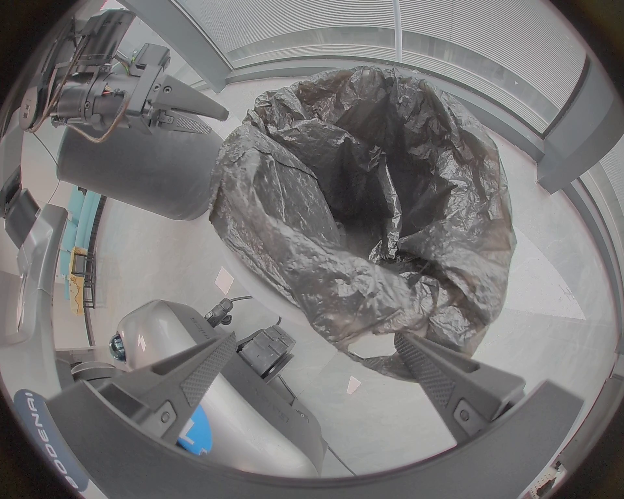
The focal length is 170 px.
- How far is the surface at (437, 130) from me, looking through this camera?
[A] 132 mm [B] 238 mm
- A
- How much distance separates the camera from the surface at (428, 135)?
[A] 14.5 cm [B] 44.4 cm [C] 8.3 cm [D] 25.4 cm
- A
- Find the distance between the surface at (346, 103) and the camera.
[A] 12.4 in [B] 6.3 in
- B
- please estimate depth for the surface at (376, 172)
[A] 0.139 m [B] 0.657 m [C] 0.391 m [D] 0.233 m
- D
